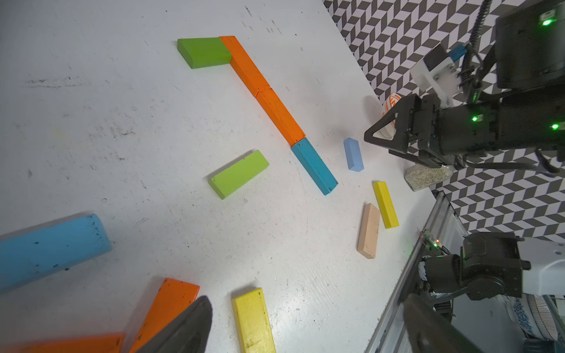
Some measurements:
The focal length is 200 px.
Operator question: how far should I jog the arm left/right and up/down to center on the yellow block located at (250, 308) in inches?
1.9 to the left / 3.8 down
Left or right of the claw is the back green block located at (203, 52)?
left
To line the tool tip up with the orange strip located at (244, 66), do you move up or down in the image?
up
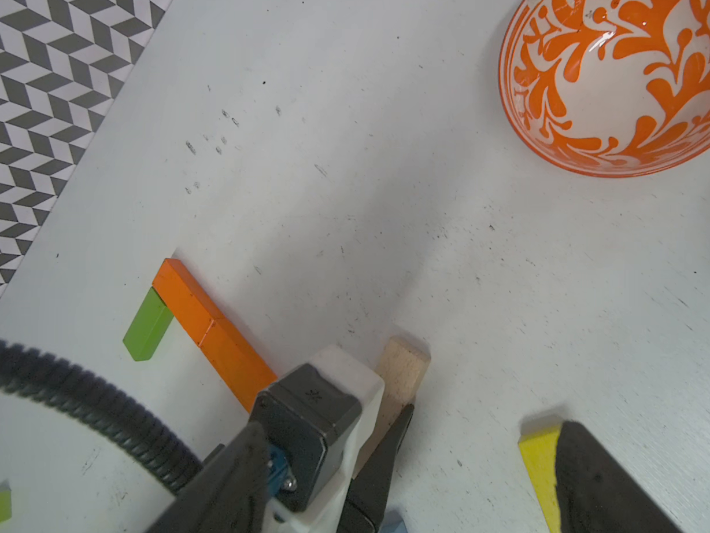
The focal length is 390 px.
Operator question: how far should I jog the arm left/right and up/down to center on the orange-patterned bowl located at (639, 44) in inches?
5.7 to the right / 2.8 up
Left or right of the claw is the long orange block located at (242, 367)?
left
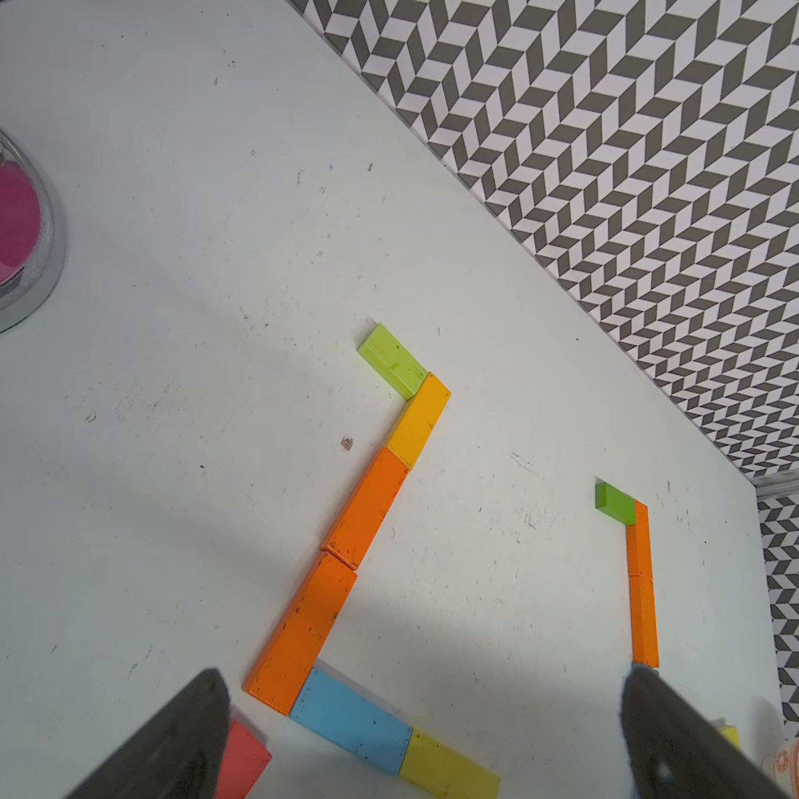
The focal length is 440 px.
Operator question: how far should I jog the arm left/right and up/down to center on the red block located at (244, 761) in inches?
3.5 to the left / 7.0 down
Left or right of the claw is the blue block located at (329, 711)?
left
